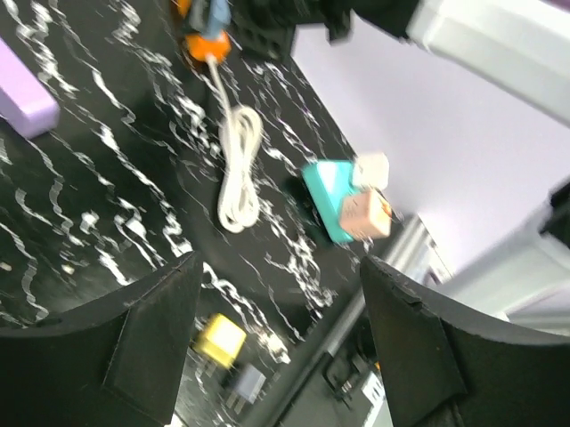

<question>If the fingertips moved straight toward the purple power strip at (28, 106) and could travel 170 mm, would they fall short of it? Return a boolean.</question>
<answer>True</answer>
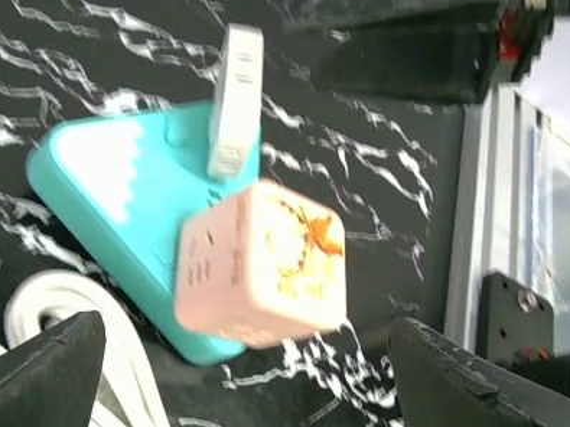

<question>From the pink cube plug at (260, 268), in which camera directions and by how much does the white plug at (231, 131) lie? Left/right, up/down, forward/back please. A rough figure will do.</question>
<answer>Left: 13 mm, up: 62 mm and forward: 34 mm</answer>
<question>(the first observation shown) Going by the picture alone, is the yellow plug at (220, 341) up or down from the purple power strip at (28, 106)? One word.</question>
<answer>Down</answer>
